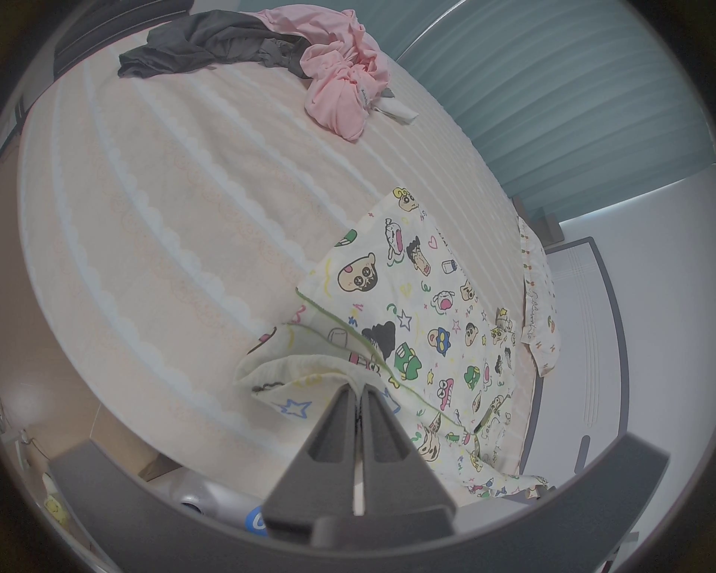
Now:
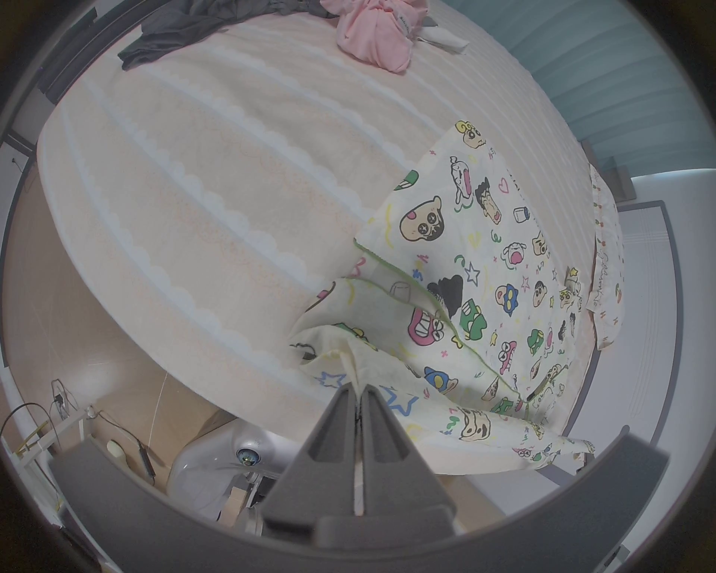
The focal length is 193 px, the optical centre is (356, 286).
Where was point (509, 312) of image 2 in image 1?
[443, 353]
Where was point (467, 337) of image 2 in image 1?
[403, 377]
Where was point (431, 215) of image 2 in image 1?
[365, 269]
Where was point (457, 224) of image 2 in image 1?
[389, 277]
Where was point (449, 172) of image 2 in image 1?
[383, 232]
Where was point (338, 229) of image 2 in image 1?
[282, 279]
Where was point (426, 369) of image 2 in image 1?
hidden
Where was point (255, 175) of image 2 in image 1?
[212, 220]
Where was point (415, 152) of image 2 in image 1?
[356, 213]
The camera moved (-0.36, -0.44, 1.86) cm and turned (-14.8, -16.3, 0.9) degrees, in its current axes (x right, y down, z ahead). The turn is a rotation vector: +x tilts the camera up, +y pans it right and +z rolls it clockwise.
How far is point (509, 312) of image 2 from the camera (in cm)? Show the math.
Match in image 1: (443, 353)
Lens distortion: too large to triangulate
Estimated depth ≈ 22.1 cm
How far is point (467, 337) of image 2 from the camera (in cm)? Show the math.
Match in image 1: (403, 377)
Lens distortion: too large to triangulate
Estimated depth ≈ 19.3 cm
